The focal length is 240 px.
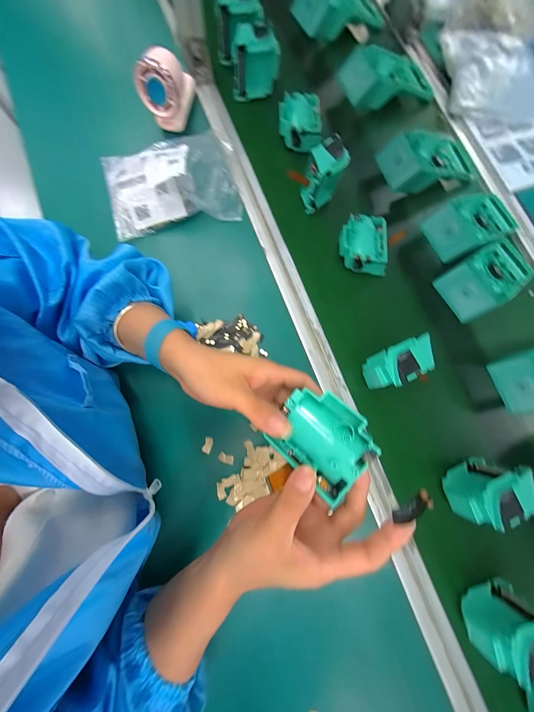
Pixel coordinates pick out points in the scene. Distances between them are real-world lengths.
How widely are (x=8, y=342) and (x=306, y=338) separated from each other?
1.055 ft

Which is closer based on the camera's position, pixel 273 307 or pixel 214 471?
pixel 214 471

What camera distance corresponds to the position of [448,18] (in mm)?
516

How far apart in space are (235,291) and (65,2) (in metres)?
0.833

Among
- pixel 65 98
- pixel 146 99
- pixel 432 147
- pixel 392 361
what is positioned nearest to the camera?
pixel 392 361

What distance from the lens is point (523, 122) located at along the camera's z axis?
0.491 meters

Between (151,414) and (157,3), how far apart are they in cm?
83.1

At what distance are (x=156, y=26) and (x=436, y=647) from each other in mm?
1216

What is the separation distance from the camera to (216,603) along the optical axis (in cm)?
19.1

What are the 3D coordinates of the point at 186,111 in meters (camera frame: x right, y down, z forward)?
(-0.137, -0.411, 0.413)

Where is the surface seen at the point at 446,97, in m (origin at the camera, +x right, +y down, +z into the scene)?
(0.369, -0.531, 0.509)

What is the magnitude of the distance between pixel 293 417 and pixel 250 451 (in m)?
0.156

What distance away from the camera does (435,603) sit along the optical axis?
0.983 feet

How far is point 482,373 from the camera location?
15.10 inches

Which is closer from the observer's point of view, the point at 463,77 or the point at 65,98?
the point at 463,77

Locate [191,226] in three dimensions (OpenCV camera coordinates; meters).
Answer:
(-0.122, -0.206, 0.388)

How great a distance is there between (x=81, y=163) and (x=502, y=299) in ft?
5.032

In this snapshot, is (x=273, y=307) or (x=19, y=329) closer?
(x=19, y=329)

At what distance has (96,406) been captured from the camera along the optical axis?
0.754ft

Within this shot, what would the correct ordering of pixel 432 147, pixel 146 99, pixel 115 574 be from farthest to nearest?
1. pixel 432 147
2. pixel 146 99
3. pixel 115 574

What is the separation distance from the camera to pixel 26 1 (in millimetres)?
609

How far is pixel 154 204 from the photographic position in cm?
36.0

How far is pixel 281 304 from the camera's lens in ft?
1.502
